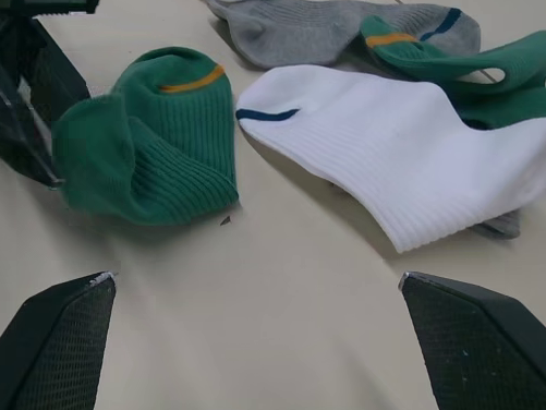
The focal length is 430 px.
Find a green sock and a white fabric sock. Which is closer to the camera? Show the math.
Green sock: pixel (517, 98), depth ≈ 25.9 cm
White fabric sock: pixel (389, 140), depth ≈ 23.3 cm
Depths: 23.3 < 25.9
Answer: white fabric sock
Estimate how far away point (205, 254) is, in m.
0.21
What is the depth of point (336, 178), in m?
0.21
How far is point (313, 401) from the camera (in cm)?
17.5
